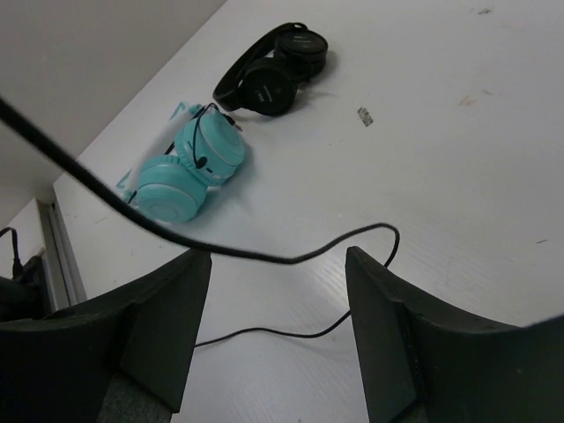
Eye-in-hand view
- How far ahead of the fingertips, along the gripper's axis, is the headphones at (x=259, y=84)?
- 29.6 cm.
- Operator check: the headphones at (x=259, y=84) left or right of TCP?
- Left.
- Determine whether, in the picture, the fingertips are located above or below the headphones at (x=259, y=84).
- Below.
